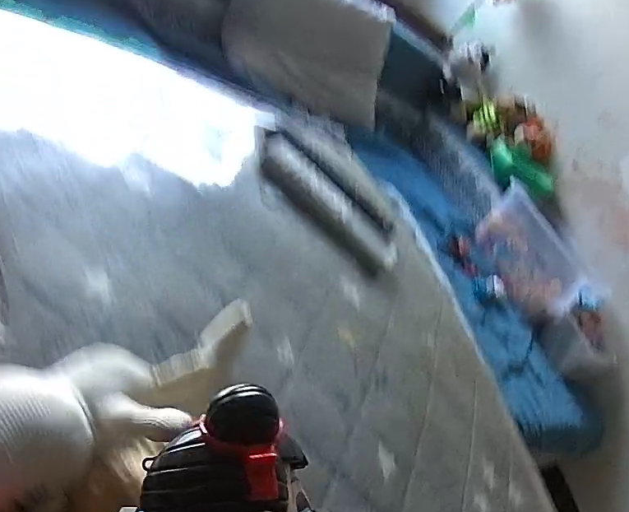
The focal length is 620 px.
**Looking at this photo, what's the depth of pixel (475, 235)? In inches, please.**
79.1 in

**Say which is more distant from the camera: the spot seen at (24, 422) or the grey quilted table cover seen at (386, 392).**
the grey quilted table cover

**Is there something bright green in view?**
Yes, there is a bright green object near the upper right.

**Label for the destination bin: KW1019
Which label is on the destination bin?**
The destination bin's label is KW1019.

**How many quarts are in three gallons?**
12 quarts

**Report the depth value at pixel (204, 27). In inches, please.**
72.6 in

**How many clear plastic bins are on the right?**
Two bins

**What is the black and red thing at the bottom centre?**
It is a ridged black object with a red band, which looks like part of the gripper.

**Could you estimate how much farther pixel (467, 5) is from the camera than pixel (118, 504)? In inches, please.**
96.3 in

